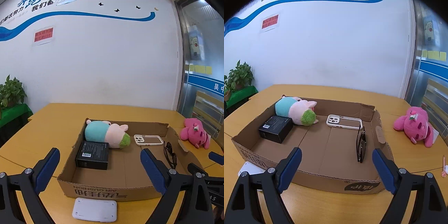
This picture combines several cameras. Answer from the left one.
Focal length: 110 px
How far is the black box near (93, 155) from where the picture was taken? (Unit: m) around 0.329 meters
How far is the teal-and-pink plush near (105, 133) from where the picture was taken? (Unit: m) around 0.396 meters
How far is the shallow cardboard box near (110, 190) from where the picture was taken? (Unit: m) around 0.193 meters
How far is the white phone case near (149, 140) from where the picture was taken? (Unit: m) around 0.480 meters
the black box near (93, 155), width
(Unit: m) around 0.102 meters
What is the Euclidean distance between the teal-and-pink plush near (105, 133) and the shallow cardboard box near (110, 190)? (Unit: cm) around 22.7 centimeters
